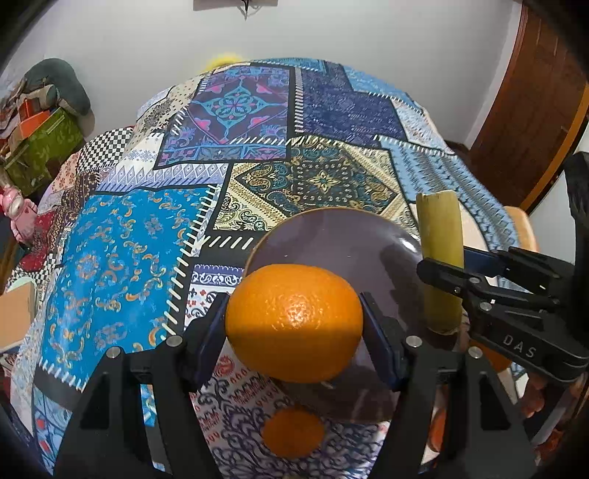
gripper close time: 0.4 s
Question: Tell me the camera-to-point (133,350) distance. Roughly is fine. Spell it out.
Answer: five inches

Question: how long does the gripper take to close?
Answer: The gripper takes 0.4 s to close.

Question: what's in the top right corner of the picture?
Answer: It's a brown wooden door.

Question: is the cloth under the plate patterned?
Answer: Yes, it's covered in a patchwork of patterns.

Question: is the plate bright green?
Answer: No, it's dark purplish brown.

